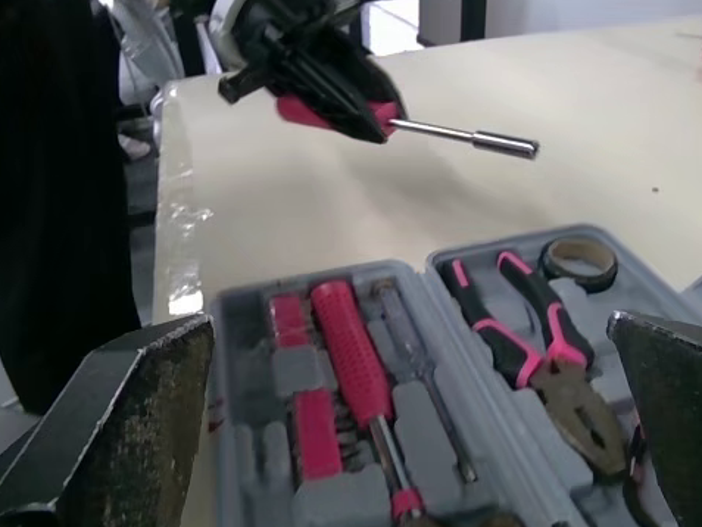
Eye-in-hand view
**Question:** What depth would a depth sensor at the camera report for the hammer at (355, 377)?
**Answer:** ~26.3 cm

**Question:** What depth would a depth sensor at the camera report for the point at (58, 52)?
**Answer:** ~79.0 cm

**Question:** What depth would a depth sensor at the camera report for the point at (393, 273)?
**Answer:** ~33.1 cm

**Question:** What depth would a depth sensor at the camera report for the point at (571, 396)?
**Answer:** ~25.1 cm

